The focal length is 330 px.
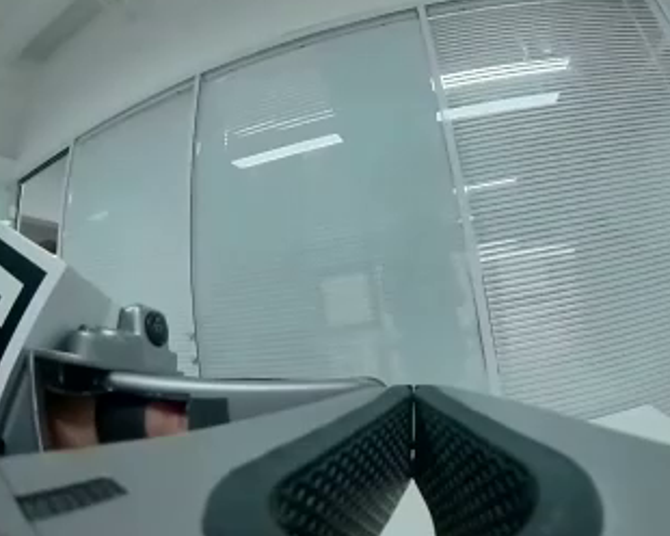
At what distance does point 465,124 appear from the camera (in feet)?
3.210

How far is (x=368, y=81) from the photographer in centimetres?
110.8

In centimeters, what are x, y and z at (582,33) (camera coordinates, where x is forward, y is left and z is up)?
(81.6, -92.1, 90.6)

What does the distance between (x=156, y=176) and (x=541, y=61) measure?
1.696m

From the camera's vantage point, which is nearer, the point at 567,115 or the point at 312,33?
the point at 567,115

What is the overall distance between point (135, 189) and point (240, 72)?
28.91 inches

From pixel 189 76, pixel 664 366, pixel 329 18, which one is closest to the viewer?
pixel 664 366

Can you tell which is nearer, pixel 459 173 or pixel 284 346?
pixel 459 173

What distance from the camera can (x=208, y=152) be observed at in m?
1.335

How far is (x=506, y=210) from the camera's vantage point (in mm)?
925

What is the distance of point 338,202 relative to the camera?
1.115m

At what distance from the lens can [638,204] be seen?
75.5cm

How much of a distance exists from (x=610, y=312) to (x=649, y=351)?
19.6cm

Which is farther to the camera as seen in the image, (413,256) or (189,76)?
(189,76)

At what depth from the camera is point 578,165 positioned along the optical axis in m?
0.837

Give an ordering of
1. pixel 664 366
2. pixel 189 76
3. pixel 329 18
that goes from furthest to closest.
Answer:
pixel 189 76, pixel 329 18, pixel 664 366

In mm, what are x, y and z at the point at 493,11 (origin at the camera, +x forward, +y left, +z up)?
(950, -590, 1026)

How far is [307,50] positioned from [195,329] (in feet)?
3.966

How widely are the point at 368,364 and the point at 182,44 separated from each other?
1785 mm

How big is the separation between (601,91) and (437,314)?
1005 millimetres

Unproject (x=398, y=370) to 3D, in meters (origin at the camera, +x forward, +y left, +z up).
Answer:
(1.016, -0.191, -0.329)

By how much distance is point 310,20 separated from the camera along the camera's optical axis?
3.987 feet

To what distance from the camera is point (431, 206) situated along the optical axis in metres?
1.004
